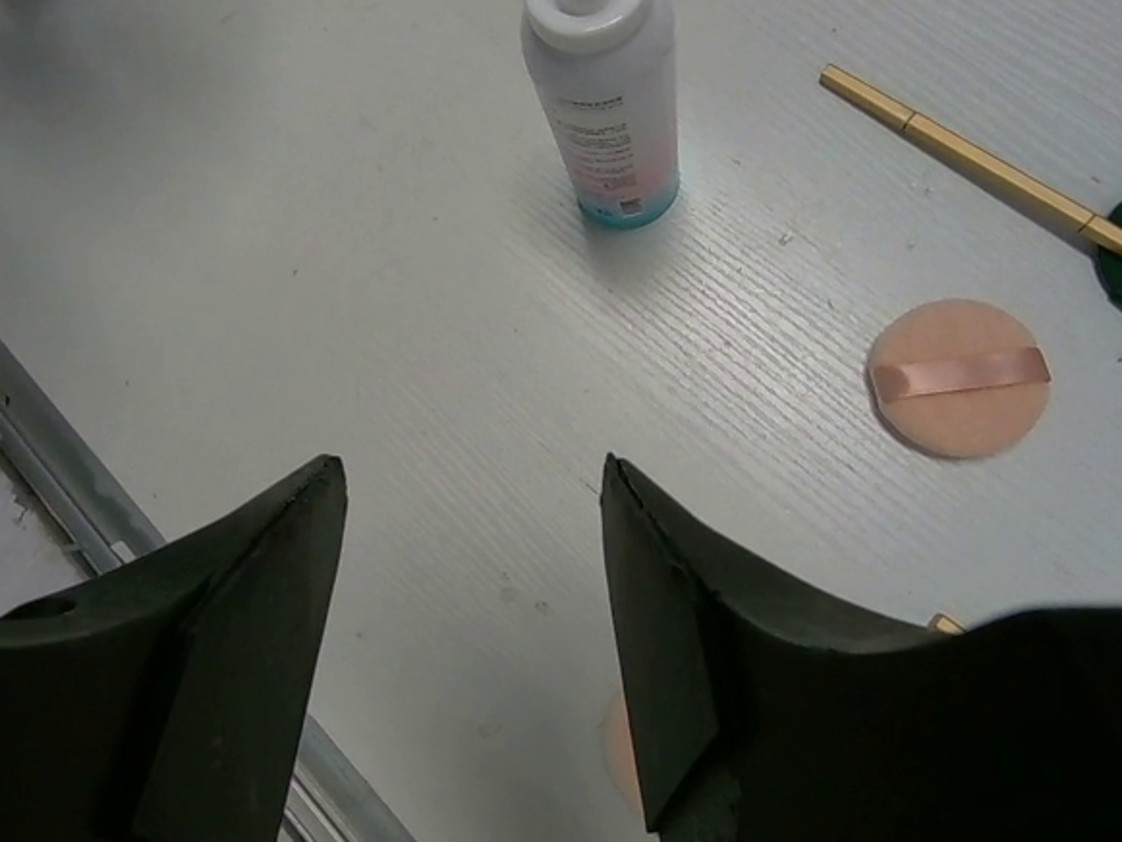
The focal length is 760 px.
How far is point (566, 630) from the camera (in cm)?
30.8
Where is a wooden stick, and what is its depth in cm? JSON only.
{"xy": [939, 141], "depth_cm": 29.3}
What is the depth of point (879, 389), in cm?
28.7
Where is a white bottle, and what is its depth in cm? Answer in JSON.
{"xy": [601, 20], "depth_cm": 19.4}
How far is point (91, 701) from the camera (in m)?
0.06
